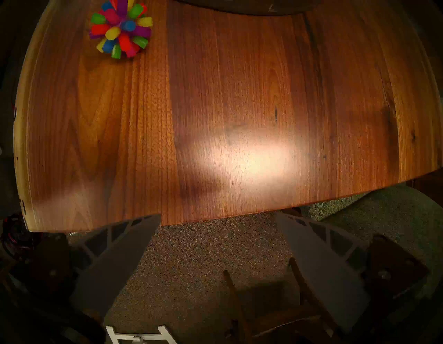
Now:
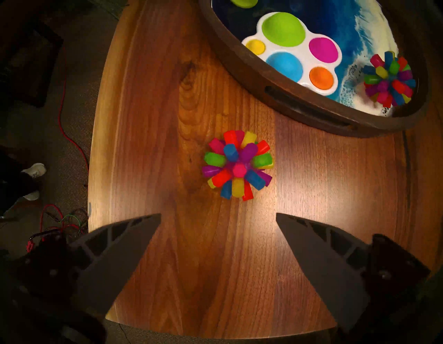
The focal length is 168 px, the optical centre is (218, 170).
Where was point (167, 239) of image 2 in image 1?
[69, 120]
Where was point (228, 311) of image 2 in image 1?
[133, 190]
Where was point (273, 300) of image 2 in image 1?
[178, 172]
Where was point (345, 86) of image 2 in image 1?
out of view
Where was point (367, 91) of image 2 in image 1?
out of view
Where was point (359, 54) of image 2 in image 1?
out of view
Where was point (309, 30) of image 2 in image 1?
out of view
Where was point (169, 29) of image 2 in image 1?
out of view
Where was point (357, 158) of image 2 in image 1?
[249, 31]
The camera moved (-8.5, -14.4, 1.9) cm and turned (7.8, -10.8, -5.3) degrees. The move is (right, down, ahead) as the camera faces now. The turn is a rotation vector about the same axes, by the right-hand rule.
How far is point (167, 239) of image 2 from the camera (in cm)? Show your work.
Same point in image 1: (69, 120)
Lens distortion: too large to triangulate
Depth by eye ≈ 21.5 cm
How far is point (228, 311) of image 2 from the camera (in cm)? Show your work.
Same point in image 1: (133, 190)
Lens distortion: too large to triangulate
Depth by eye ≈ 20.4 cm
